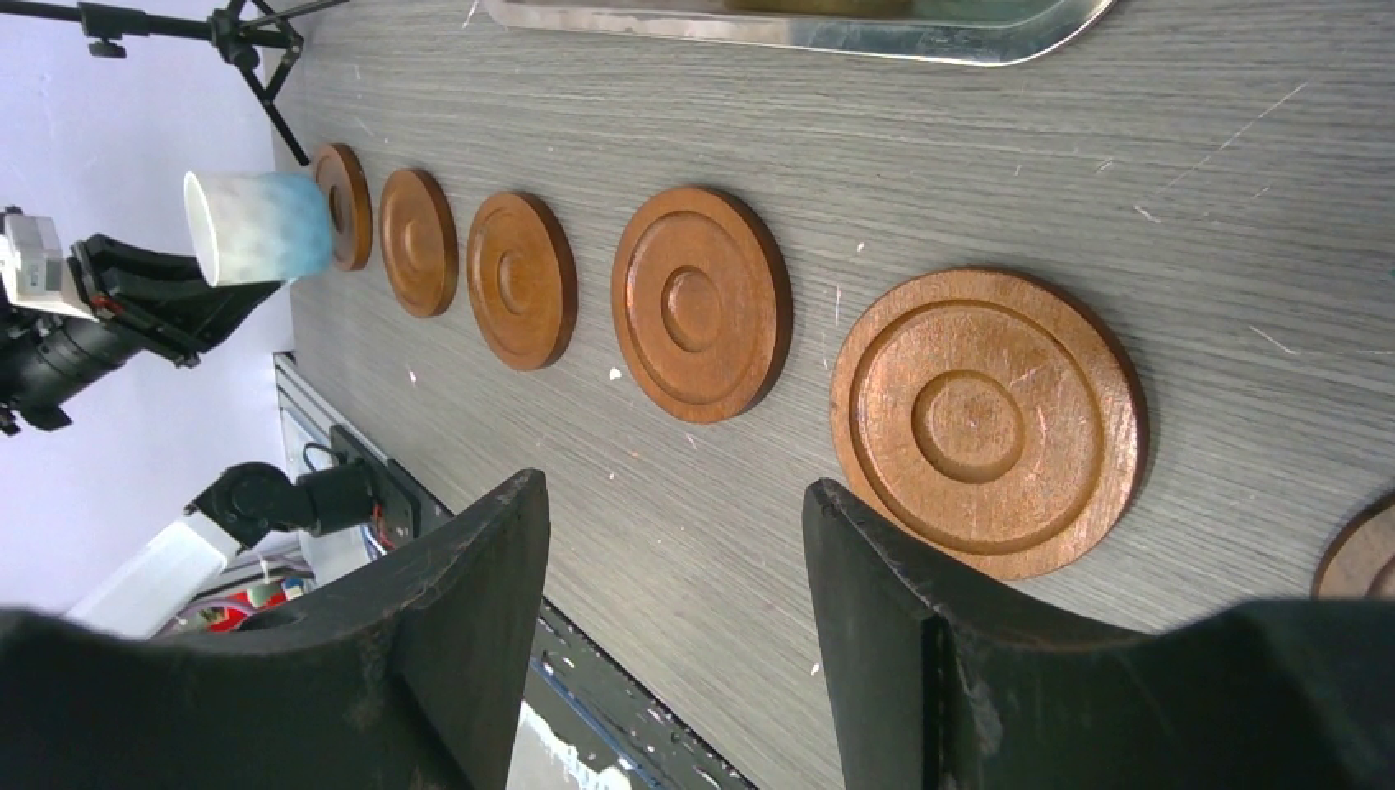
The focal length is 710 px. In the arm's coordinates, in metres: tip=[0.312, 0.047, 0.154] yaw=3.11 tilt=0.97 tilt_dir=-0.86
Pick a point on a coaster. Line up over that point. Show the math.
Coaster: pixel (986, 394)
Where the gripper would land: (963, 393)
Offset right in the image ≈ 0.007 m
Offset up in the image ≈ 0.001 m
Image right, in the arm's axes = (cos(yaw), sin(yaw)) = (cos(3.11), sin(3.11)) = (-1.000, 0.032)
Image up, in the arm's axes = (-sin(yaw), cos(yaw)) = (-0.032, -1.000)
Move = offset right × image right + offset up × image up = 0.007 × (-1.000, 0.032) + 0.001 × (-0.032, -1.000) = (-0.007, -0.001) m
Target = tip + move = (0.312, 0.047) + (-0.007, -0.001) = (0.305, 0.046) m
Distance to move = √((-0.007)² + (-0.001)²) = 0.007 m
Already lined up (within 0.02 m)? 0.007 < 0.02, so yes
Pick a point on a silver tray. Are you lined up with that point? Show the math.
Silver tray: pixel (941, 33)
Where the gripper would land: (963, 393)
Offset right in the image ≈ -0.016 m
Offset up in the image ≈ 0.118 m
Image right, in the arm's axes = (cos(yaw), sin(yaw)) = (cos(3.11), sin(3.11)) = (-1.000, 0.032)
Image up, in the arm's axes = (-sin(yaw), cos(yaw)) = (-0.032, -1.000)
Move = offset right × image right + offset up × image up = -0.016 × (-1.000, 0.032) + 0.118 × (-0.032, -1.000) = (0.012, -0.119) m
Target = tip + move = (0.312, 0.047) + (0.012, -0.119) = (0.324, -0.072) m
Distance to move = √(0.012² + (-0.119)²) = 0.120 m
Lined up (within 0.02 m)? 0.120 ≥ 0.02, so no
